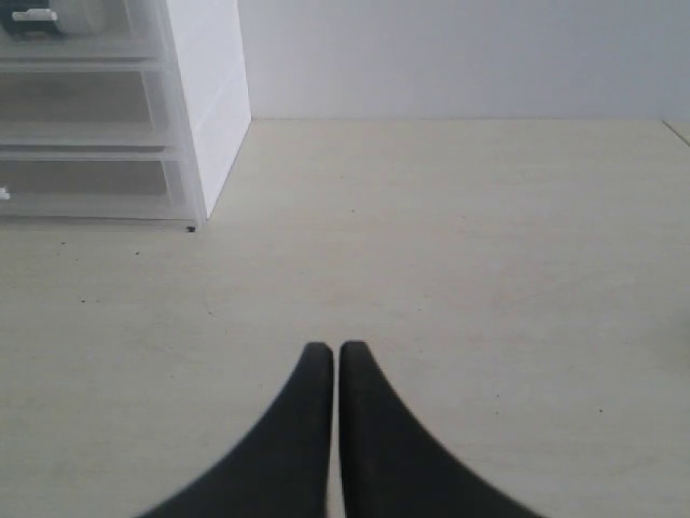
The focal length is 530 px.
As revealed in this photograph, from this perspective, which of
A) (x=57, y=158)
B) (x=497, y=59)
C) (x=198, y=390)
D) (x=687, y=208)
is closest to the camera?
(x=198, y=390)

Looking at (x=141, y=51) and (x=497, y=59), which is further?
(x=497, y=59)

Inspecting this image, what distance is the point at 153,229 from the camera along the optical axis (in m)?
0.48

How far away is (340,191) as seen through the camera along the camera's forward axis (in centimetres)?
53.1

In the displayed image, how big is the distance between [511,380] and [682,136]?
1.478ft

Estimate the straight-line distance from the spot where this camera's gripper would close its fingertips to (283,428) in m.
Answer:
0.04

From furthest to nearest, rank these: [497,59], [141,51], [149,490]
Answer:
[497,59] → [141,51] → [149,490]

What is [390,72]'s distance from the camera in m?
0.64

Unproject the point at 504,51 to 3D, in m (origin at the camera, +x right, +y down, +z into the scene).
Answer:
(0.185, -0.214, 0.616)

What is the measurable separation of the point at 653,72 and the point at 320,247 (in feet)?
1.51

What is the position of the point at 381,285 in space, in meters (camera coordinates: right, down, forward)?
(0.029, 0.037, 0.412)

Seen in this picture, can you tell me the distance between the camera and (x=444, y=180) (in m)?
0.55

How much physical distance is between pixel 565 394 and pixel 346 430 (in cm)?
27.7

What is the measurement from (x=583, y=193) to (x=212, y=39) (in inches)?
15.06

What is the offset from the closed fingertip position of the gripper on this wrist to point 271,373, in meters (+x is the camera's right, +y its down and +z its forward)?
(-0.046, 0.056, 0.223)

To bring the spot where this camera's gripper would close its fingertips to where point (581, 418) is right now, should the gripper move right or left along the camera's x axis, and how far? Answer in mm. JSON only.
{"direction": "right", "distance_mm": 139}

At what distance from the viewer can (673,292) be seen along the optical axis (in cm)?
39.9

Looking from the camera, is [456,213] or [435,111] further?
[435,111]

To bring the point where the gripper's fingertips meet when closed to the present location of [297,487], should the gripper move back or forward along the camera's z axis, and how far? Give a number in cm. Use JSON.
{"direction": "back", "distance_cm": 5.5}

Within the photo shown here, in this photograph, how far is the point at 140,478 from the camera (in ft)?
0.94

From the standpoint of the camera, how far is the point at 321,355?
0.357ft

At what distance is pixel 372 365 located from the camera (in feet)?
0.34

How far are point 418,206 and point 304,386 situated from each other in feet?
1.38

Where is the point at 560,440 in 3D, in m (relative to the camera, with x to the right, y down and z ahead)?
(0.121, 0.114, 0.301)

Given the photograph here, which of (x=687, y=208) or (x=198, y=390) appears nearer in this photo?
(x=198, y=390)

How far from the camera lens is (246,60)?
637 millimetres

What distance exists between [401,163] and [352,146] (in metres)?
0.07
